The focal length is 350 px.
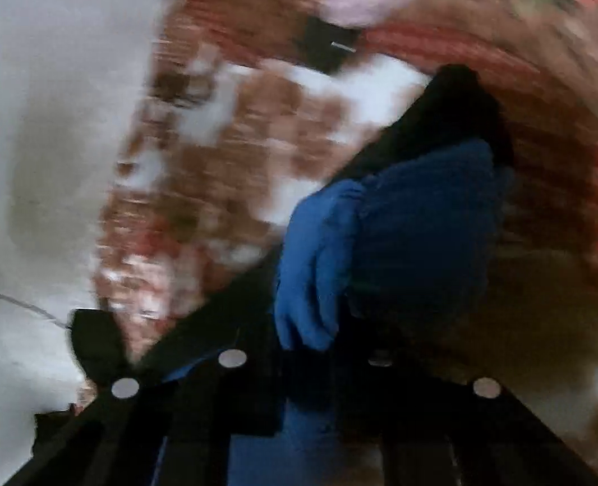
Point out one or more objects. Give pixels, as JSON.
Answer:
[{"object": "sleeve", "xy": [396, 239]}]

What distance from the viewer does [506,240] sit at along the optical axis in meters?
0.15

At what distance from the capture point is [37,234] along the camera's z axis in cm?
65.9

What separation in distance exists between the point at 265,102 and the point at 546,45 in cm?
29.1

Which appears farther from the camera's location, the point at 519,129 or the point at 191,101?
the point at 191,101

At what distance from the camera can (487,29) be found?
0.17 metres

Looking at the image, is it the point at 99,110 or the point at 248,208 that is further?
the point at 99,110

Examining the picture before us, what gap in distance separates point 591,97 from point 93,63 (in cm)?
70.5

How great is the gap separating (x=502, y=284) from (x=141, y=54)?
2.155ft

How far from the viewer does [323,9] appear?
0.952 feet

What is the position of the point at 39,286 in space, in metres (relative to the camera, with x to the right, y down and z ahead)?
(-0.704, 0.137, 0.743)

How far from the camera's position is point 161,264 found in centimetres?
53.2

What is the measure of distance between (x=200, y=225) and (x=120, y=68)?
1.217ft

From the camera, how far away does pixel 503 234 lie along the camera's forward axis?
0.15 m

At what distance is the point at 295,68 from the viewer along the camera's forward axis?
1.076 ft

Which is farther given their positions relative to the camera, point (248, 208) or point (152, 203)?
point (152, 203)

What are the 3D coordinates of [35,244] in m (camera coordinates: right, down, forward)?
(-0.648, 0.021, 0.669)

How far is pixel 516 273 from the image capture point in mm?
145
